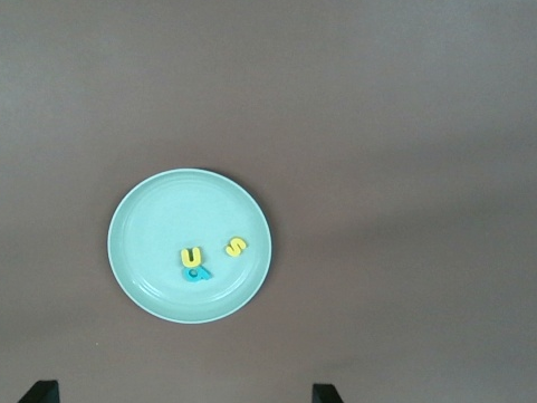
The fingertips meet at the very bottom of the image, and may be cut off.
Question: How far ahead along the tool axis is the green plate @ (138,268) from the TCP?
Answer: Approx. 38.6 centimetres.

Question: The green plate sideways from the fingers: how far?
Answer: From here, 8.6 centimetres left.

